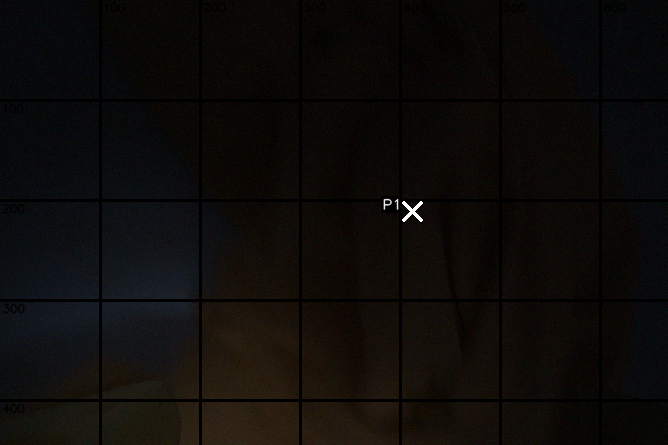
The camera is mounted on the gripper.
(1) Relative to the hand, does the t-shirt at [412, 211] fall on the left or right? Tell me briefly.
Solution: Right, as far as I can tell.
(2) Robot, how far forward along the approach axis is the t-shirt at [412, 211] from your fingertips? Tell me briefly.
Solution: The t-shirt at [412, 211]: 80 millimetres.
